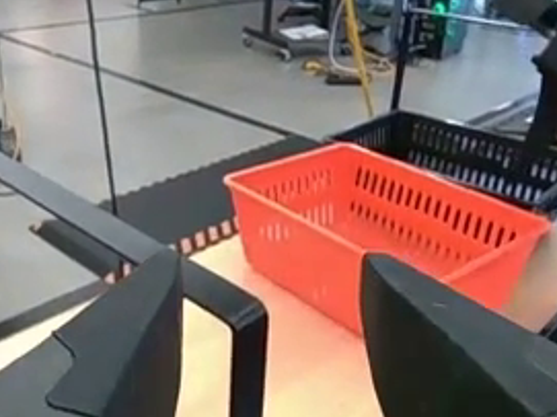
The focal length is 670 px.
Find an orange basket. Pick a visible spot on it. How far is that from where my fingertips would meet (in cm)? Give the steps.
Where the fingertips would meet: pixel (272, 291), depth ≈ 11.0 cm
Orange basket: pixel (336, 202), depth ≈ 46.7 cm
Forward = object depth − fingertip depth = 46.7 − 11.0 = 35.7 cm
Right of the fingertips ≈ 7.7 cm
Down from the fingertips ≈ 0.0 cm
Distance = √(forward² + right² + down²) = √(35.7² + 7.7² + 0.0²) = 36.5 cm
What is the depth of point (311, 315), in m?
0.371
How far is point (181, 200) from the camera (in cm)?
241.3
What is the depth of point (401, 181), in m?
0.444
